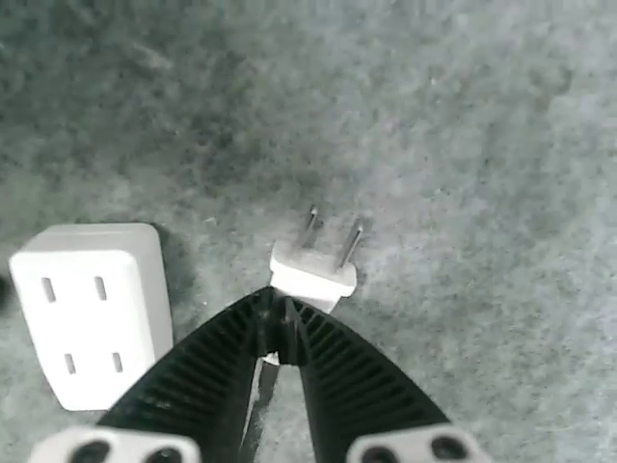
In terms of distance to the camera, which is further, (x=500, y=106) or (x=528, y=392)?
(x=528, y=392)

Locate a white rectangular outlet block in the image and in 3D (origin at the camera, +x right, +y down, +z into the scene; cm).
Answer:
(92, 309), at (-5.3, 2.0, 10.9)

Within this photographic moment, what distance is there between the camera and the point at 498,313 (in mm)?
142

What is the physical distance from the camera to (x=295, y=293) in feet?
0.406

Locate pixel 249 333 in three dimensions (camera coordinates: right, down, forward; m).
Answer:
(-0.014, 0.027, 0.109)

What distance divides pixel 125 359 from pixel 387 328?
78 millimetres

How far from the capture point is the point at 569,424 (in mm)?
165

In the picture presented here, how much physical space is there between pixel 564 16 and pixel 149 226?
0.120 meters

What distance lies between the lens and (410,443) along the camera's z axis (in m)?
0.076

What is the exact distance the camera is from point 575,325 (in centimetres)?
14.6

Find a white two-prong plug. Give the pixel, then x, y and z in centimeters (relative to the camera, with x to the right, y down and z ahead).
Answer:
(313, 271), at (0.3, 1.2, 12.2)

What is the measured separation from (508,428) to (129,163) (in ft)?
0.525

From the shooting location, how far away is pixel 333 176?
0.394 ft

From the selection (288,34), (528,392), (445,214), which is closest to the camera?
(288,34)

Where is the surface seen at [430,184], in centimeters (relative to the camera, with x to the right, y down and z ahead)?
(3.6, -1.2, 12.3)

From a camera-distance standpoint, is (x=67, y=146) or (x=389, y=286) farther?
(x=389, y=286)

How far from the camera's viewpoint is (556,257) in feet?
0.444

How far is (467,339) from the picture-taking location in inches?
5.73

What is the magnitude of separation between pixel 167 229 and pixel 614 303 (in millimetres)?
144
